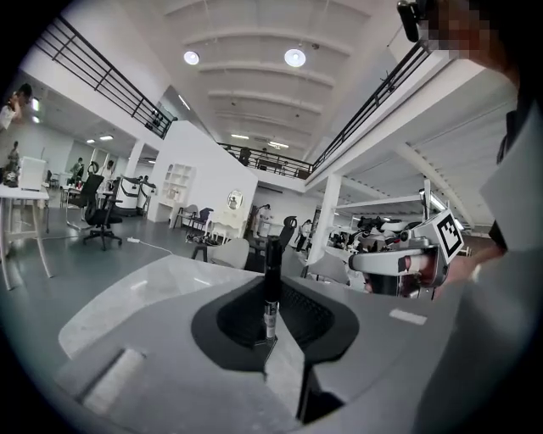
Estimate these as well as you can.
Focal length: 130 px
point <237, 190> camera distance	3.8 m
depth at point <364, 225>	1.5 m
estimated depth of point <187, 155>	3.7 m
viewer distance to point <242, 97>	4.8 m
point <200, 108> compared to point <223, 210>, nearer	point <223, 210>
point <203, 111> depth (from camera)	5.1 m
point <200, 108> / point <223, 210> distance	5.8 m
